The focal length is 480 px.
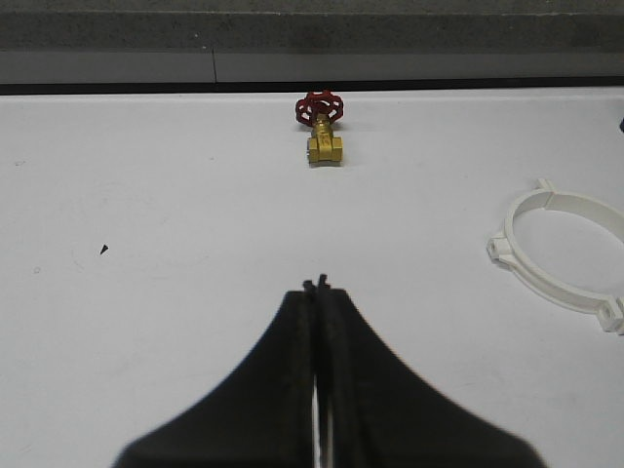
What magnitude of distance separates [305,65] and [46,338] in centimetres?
38.3

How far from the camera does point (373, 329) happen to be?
361mm

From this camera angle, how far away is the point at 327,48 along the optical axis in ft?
1.758

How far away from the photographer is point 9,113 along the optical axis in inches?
20.67

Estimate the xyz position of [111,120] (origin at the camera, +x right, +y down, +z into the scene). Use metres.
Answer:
(-0.219, -0.100, 0.523)

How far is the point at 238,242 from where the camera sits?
41.4 centimetres

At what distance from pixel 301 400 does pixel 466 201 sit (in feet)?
1.363

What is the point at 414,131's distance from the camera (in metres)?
0.531

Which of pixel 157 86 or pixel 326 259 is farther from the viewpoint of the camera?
pixel 157 86

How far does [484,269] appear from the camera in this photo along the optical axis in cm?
40.3

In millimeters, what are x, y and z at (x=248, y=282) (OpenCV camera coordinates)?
(-52, 57, 386)

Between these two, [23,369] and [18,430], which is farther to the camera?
[23,369]

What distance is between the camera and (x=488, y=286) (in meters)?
0.392

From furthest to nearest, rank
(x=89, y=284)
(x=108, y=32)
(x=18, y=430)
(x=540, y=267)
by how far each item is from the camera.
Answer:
1. (x=108, y=32)
2. (x=540, y=267)
3. (x=89, y=284)
4. (x=18, y=430)

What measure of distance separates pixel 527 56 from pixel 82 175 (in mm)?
510

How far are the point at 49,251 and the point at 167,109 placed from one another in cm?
21.1

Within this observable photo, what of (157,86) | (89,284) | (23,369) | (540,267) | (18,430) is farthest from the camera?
(157,86)

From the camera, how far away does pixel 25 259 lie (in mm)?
394

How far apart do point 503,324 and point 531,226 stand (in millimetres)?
115

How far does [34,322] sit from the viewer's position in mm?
356

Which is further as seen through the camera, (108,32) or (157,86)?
(157,86)

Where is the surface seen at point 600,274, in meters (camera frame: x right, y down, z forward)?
(0.241, 0.052, 0.404)

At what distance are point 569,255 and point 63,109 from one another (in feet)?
1.750
